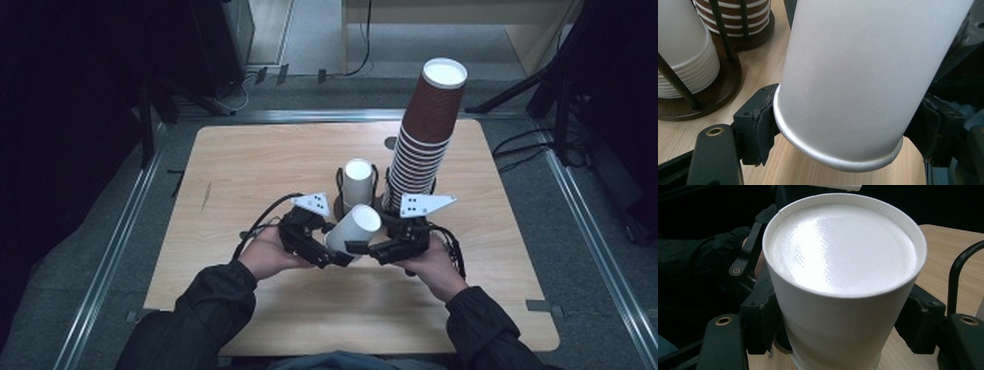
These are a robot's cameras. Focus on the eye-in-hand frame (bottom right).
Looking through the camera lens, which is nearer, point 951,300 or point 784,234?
point 784,234

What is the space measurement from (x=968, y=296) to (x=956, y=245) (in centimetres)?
19.4

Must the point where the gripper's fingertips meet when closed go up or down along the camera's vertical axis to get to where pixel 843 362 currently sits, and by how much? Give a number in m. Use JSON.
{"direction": "down", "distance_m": 0.030}

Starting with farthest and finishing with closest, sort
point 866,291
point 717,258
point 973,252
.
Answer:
point 717,258 > point 973,252 > point 866,291

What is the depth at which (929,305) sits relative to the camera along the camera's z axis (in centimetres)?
6.8

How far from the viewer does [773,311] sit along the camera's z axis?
7.6cm

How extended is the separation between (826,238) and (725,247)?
27.7 centimetres

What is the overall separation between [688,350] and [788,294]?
4.8cm

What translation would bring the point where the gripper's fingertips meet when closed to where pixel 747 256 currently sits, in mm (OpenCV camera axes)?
(-71, -24, 30)

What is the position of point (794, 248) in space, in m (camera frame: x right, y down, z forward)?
(-0.010, -0.011, 0.062)

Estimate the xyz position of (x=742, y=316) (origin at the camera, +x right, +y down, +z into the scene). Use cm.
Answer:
(-3.2, 1.6, 6.7)

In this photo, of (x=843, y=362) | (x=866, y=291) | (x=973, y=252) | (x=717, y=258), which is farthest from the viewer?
(x=717, y=258)

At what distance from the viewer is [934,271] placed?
13.00 inches

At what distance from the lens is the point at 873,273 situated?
5.6 centimetres

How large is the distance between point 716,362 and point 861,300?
4.6 cm

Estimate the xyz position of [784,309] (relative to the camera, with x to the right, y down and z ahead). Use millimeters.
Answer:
(-14, 13, 66)

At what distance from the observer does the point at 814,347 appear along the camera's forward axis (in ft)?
0.227

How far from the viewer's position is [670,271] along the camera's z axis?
1.010ft

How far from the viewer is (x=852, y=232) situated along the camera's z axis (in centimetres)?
6.7

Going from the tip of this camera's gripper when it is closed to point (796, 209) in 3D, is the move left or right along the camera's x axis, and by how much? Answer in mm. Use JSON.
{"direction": "left", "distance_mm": 19}

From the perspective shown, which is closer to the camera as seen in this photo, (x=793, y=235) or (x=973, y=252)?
(x=793, y=235)

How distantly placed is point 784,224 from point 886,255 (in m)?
0.042

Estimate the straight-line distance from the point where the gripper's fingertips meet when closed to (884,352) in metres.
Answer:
0.156

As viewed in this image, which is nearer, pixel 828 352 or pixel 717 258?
pixel 828 352

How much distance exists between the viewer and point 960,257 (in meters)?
0.132

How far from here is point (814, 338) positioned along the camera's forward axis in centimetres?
6.5
